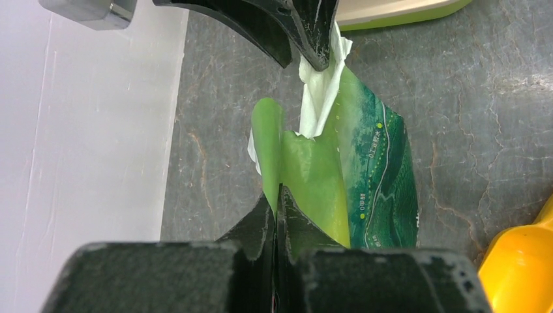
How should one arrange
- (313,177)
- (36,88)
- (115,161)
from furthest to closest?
(115,161) > (36,88) > (313,177)

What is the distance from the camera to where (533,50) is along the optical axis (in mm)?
301

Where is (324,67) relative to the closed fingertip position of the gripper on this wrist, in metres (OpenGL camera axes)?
(0.034, 0.086, -0.062)

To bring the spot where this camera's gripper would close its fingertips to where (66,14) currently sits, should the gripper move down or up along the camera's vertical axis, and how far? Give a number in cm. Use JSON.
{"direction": "up", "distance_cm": 7.9}

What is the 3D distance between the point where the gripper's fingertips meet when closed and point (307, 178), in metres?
0.03

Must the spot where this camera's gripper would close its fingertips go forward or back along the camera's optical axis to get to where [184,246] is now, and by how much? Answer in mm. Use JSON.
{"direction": "back", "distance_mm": 115}

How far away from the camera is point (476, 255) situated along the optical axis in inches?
12.24

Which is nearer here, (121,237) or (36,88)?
(36,88)

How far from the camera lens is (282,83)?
478mm

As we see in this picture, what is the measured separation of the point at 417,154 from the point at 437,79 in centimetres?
9.7

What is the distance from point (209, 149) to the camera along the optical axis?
0.56 metres

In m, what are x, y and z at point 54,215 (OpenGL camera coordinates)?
(-0.388, -0.100, -0.477)

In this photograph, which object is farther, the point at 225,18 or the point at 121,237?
the point at 121,237

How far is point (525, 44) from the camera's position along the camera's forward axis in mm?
305

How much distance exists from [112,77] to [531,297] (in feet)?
2.22

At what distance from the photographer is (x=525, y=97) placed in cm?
30.1

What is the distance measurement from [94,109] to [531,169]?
65.2 centimetres

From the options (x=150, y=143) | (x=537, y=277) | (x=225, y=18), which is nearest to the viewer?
(x=225, y=18)

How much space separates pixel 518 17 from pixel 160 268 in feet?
1.40

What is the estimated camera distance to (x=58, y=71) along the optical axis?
0.46m

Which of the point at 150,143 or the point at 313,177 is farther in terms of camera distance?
the point at 150,143

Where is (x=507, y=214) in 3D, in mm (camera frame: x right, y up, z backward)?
(245, -62, -303)

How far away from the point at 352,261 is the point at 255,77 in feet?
1.67

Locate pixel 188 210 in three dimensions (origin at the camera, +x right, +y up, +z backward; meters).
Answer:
(-0.191, -0.112, -0.584)

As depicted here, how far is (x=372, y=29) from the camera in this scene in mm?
399

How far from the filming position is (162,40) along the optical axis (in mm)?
608

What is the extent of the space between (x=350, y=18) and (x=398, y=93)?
0.385 feet
